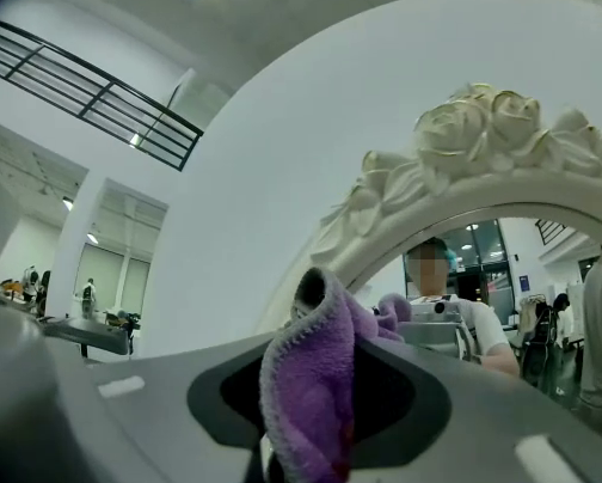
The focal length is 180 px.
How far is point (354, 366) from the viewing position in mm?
78

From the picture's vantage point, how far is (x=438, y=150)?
9.7 centimetres

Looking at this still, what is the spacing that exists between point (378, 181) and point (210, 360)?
0.486 ft

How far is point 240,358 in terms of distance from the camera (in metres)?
0.070

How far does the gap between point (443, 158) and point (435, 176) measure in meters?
0.014

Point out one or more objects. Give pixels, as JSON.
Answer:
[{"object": "purple cloth", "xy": [306, 407]}]

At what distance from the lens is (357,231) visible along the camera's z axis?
135mm

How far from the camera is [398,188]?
0.117m

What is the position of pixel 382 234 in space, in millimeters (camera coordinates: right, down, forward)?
(62, -5, 128)

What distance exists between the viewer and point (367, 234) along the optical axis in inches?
5.19

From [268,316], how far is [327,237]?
0.323ft

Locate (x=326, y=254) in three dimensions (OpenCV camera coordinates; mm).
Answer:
(21, 10, 147)

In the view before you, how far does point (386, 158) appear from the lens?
120 millimetres

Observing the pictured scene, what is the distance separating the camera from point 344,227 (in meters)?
0.142

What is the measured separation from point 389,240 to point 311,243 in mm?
69
